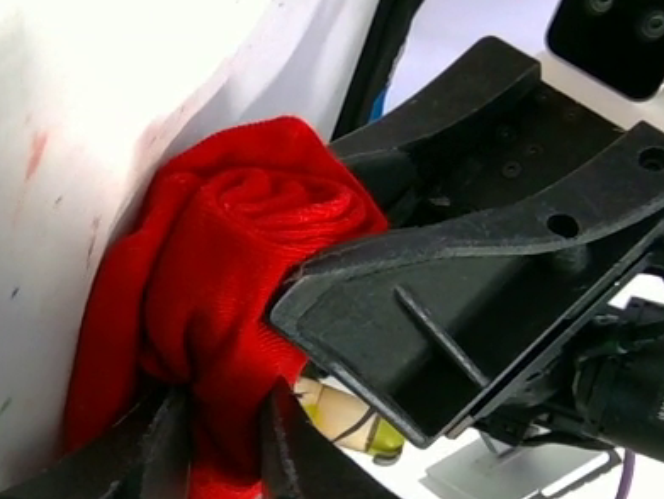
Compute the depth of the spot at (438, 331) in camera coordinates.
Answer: ~166 mm
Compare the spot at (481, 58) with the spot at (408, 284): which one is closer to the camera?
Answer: the spot at (408, 284)
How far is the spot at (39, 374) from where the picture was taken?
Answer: ~94 mm
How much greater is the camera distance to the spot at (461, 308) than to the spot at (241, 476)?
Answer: ~34 mm
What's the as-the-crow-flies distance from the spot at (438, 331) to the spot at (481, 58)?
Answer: ~87 mm
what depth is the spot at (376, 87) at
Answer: ~419 mm
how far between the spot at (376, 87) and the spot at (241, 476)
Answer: ~320 mm
